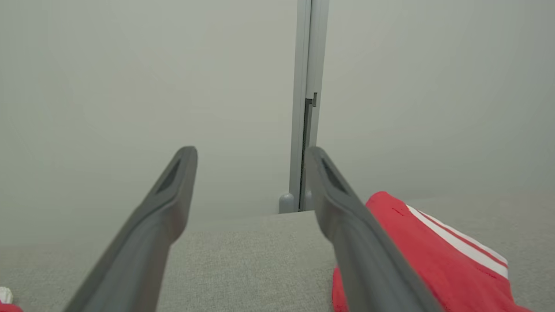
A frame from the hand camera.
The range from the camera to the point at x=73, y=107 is 54.8 cm.
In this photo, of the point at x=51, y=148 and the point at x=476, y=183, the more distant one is the point at x=476, y=183.
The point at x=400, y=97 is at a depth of 71.3 cm.
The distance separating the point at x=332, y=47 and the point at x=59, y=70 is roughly 57.5 cm.
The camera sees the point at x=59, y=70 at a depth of 51.7 cm.
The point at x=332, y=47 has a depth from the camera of 63.0 cm.
